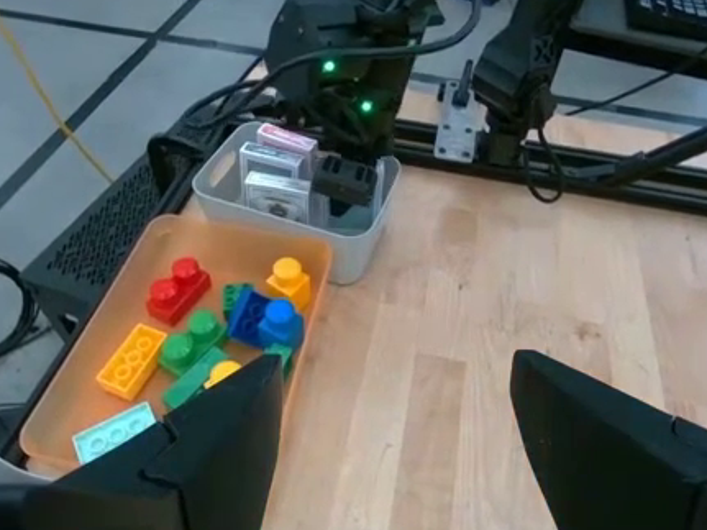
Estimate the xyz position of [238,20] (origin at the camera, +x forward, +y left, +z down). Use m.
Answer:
(2.781, 0.600, -1.274)

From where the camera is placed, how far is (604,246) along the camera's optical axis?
2.036 ft

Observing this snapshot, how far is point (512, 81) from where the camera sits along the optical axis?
0.60 metres

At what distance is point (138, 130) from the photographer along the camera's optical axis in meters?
2.13

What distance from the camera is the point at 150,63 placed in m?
2.47

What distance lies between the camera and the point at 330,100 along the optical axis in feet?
1.52

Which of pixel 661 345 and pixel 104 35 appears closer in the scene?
pixel 661 345

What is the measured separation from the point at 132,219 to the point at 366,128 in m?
0.67

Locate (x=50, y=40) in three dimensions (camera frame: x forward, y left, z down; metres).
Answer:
(2.575, 1.483, -1.097)

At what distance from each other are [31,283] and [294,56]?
735 mm

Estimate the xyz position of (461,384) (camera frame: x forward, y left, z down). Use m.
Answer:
(0.494, -0.100, 0.112)

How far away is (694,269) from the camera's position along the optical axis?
23.76 inches

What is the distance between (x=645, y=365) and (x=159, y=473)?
0.56 m

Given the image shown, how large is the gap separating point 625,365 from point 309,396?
308 mm

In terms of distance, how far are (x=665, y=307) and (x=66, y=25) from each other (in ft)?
10.00

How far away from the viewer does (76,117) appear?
2174 millimetres

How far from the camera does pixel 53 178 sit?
6.304ft

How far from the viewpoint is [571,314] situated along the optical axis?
55.4 cm

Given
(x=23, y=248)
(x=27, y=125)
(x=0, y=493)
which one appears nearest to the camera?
(x=0, y=493)

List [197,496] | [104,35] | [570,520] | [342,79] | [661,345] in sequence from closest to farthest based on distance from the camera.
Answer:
[197,496], [570,520], [342,79], [661,345], [104,35]

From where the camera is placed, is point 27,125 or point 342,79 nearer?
point 342,79

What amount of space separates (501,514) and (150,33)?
285.5cm

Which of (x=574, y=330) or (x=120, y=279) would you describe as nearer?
(x=120, y=279)
